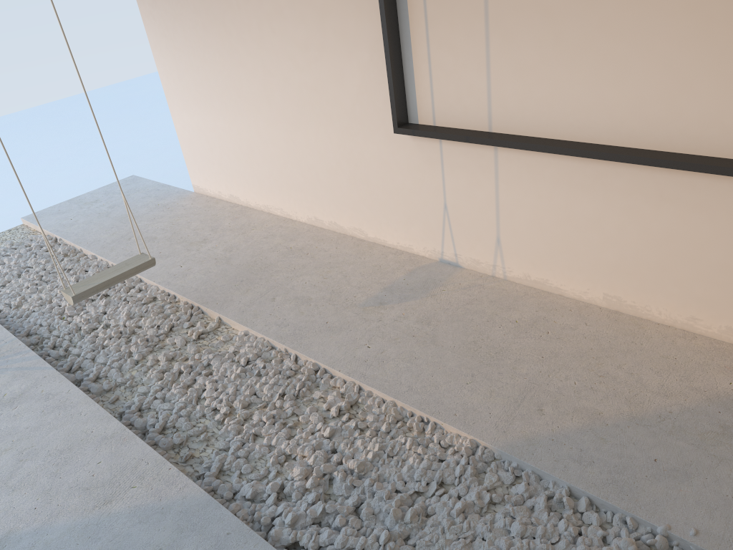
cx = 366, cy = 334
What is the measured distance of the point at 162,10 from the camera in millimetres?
4340

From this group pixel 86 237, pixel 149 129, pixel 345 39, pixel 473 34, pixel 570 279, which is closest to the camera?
pixel 473 34

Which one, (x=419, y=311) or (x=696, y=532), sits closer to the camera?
(x=696, y=532)

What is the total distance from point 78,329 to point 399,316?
190 cm

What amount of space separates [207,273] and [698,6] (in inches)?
113

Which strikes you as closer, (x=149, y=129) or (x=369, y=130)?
(x=369, y=130)

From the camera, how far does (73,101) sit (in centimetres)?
1362

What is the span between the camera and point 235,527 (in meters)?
2.13

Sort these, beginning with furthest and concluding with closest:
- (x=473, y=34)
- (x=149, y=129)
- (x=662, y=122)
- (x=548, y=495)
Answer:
(x=149, y=129), (x=473, y=34), (x=662, y=122), (x=548, y=495)

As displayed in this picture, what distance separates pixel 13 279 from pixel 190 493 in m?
2.92

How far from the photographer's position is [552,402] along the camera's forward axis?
2516mm

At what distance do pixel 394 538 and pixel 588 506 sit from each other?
661 millimetres

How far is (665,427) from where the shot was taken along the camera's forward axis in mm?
2318

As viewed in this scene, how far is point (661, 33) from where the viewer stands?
2262mm

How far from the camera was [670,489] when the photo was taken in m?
2.08

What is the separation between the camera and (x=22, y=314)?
388cm

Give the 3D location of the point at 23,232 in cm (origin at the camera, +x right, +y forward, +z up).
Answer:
(-282, 520, 84)

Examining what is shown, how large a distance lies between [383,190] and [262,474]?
6.30 ft

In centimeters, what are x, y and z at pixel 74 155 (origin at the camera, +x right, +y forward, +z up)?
(-448, 971, 276)

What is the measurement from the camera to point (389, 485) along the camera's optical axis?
2.29 metres

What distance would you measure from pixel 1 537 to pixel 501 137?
2.58 m

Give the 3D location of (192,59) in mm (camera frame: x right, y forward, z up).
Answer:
(-1208, 4381, 1910)

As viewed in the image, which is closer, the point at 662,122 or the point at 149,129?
the point at 662,122
